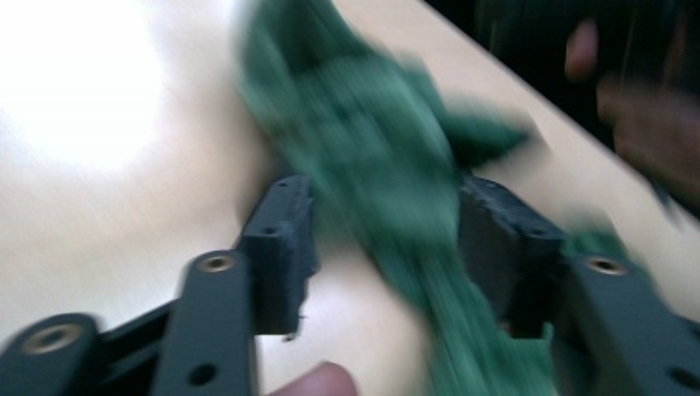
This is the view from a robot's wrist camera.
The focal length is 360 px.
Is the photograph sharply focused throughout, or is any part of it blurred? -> Much of the photograph is blurred, while the gripper in the foreground is comparatively sharper.
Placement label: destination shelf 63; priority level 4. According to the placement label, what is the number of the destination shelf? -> Shelf 63
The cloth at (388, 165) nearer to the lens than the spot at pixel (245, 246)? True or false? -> false
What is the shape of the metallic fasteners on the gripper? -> Round, with a hole in the centre
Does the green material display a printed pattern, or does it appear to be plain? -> The green material appears plain, with no printed pattern visible.
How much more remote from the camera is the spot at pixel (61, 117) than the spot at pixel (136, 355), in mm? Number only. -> 105
